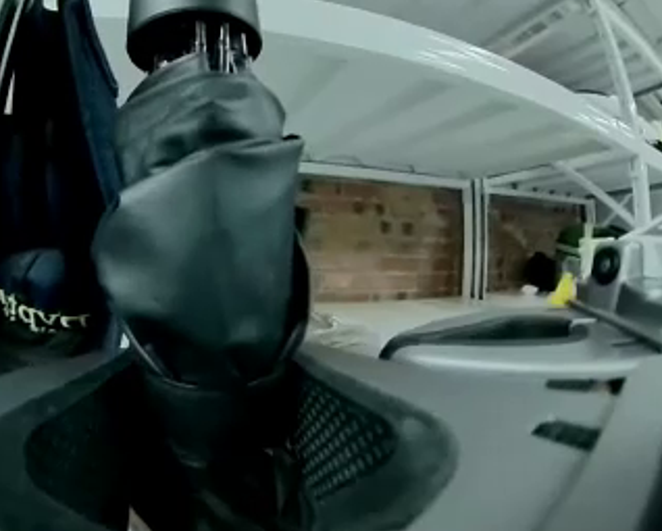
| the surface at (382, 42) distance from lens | 29.5 cm |
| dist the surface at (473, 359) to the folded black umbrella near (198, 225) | 11.4 cm |
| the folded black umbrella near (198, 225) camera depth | 5.5 cm |
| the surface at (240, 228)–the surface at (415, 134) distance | 70.3 cm |
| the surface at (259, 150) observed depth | 5.9 cm |
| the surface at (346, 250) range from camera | 104.4 cm |
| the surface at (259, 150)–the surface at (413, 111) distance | 56.0 cm |
